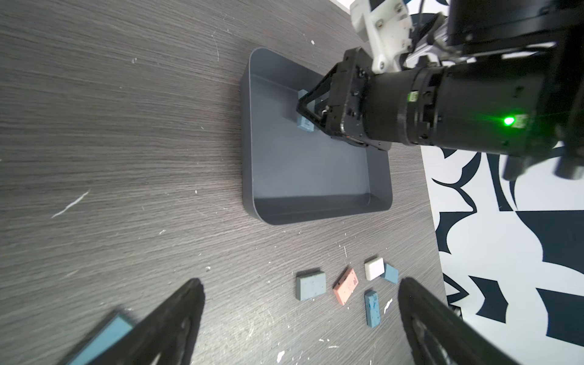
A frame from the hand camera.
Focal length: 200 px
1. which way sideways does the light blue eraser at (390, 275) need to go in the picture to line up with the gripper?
left
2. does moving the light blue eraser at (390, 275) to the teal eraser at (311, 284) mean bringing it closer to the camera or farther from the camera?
closer
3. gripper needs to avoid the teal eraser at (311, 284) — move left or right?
left
